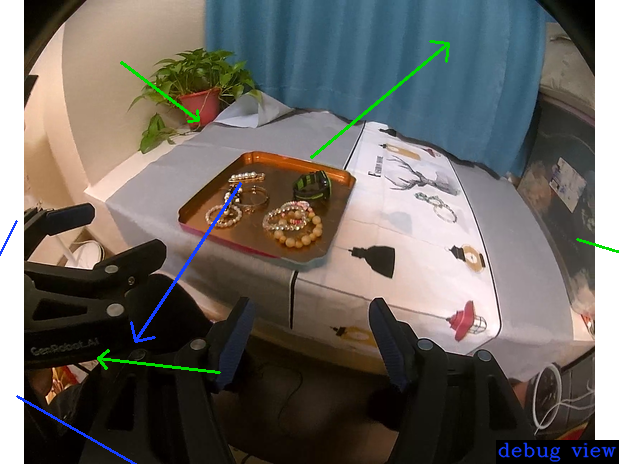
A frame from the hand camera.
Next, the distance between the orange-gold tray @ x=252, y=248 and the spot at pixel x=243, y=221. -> 3.0in
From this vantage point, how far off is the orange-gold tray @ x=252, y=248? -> 10.8in
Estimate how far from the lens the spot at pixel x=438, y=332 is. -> 9.7in
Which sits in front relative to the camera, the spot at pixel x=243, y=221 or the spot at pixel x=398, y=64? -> The spot at pixel x=243, y=221
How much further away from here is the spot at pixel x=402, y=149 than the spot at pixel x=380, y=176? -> 5.7in
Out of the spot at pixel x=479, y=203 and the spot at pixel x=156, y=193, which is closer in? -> The spot at pixel x=156, y=193
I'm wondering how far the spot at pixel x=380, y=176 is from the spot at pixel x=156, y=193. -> 19.3in
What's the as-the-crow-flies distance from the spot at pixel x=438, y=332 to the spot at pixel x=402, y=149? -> 22.0in
